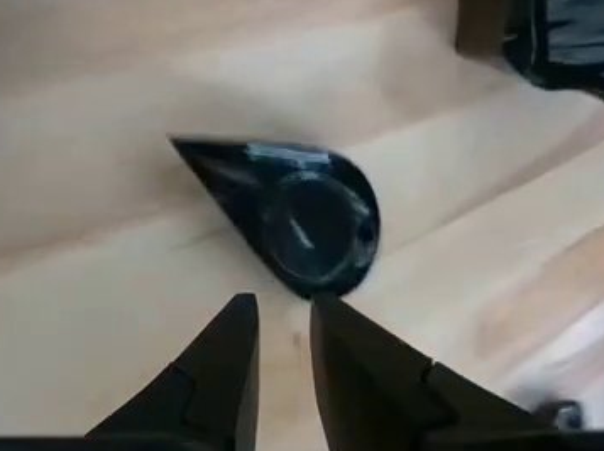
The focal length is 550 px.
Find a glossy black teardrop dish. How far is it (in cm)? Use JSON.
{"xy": [293, 193], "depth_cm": 17.9}
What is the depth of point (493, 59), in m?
0.213
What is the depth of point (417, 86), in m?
0.223
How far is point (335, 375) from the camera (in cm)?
8.8
